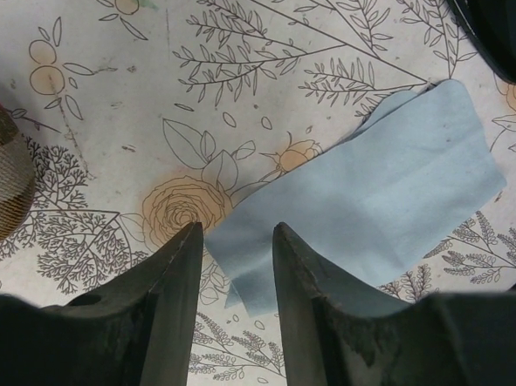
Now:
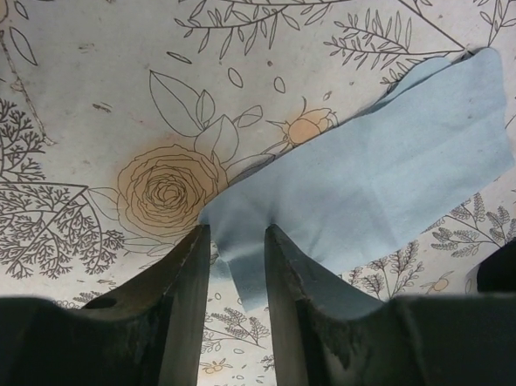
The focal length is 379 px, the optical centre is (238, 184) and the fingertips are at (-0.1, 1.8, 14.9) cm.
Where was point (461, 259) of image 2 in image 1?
[483, 285]
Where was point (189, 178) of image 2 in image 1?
[200, 204]
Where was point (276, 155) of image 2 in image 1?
[271, 181]
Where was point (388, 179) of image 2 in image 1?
[379, 200]
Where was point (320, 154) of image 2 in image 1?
[311, 177]
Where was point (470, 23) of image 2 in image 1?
[426, 61]
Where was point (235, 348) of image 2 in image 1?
[258, 377]
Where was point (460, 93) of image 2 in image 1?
[432, 119]
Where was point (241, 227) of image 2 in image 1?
[248, 243]
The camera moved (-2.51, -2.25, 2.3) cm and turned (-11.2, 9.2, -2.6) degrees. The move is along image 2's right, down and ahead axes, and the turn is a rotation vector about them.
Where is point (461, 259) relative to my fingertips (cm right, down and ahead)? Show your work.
Same point in image 1: (483, 285)
Lens distortion: small
Without the rotation = (483, 285) rotated by (11.2, -9.2, 2.6) degrees = (395, 212)
Parallax in x = 395 - 461 = -66 px
Pixels from centre = 395 - 238 = 157 px
Depth = (focal length * move right - pixels from centre * move ahead) / parallax = (379 * (-2.51) - 157 * 2.3) / (-66) = (-951.29 - 361.1) / (-66) = -1312.39 / (-66) = 19.9 cm
Right of the camera ≈ 11.9 cm
Down from the camera ≈ 3.9 cm
From the fingertips = (right, down, depth) - fingertips = (11.9, 3.9, 19.9) - (-0.1, 1.8, 14.9) = (12.0, 2.1, 5.0) cm
Would the fingertips close on that exact spot? no
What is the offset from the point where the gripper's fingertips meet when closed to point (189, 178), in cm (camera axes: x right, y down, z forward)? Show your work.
Same point in image 1: (200, 204)
Lens distortion: small
Without the rotation = (200, 204) rotated by (11.2, -9.2, 2.6) degrees = (137, 126)
Parallax in x = 137 - 189 = -52 px
Pixels from centre = 137 - 238 = -101 px
Depth = (focal length * move right - pixels from centre * move ahead) / parallax = (379 * (-2.51) - (-101) * 2.3) / (-52) = (-951.29 - (-232.3)) / (-52) = -718.99 / (-52) = 13.8 cm
Right of the camera = (x - centre x) * depth / focal length = (189 - 238) * 13.8 / 379 = -1.8 cm
Down from the camera = (y - centre y) * depth / focal length = (178 - 184) * 13.8 / 379 = -0.2 cm
From the fingertips = (right, down, depth) - fingertips = (-1.8, -0.2, 13.8) - (-0.1, 1.8, 14.9) = (-1.7, -2.0, -1.1) cm
Would the fingertips close on that exact spot? no
